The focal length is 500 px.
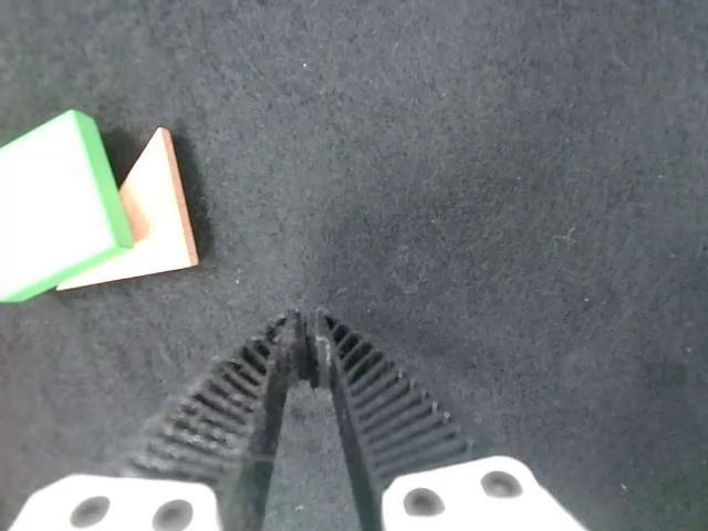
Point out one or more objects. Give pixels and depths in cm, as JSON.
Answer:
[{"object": "green square", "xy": [50, 204], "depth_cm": 11.5}]

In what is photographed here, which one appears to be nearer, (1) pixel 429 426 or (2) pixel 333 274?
(1) pixel 429 426

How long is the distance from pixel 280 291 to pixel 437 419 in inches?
2.28

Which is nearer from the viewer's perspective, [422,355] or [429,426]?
[429,426]

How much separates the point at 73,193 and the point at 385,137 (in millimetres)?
75

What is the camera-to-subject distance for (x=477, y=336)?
13.3 centimetres

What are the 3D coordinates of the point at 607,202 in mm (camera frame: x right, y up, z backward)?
(66, 14, -129)

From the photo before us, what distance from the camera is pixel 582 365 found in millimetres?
133

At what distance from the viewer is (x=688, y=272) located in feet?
0.427

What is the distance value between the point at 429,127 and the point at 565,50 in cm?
3.8

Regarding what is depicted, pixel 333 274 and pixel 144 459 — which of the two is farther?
pixel 333 274

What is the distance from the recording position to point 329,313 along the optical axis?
131 millimetres

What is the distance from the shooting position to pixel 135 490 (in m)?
0.073

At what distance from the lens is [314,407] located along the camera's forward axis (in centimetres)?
13.5

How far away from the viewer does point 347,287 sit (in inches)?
5.19

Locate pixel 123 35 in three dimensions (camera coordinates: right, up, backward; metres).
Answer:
(-0.056, 0.055, -0.126)

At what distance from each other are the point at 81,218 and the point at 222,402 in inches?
2.17

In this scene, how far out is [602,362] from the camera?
0.133 metres
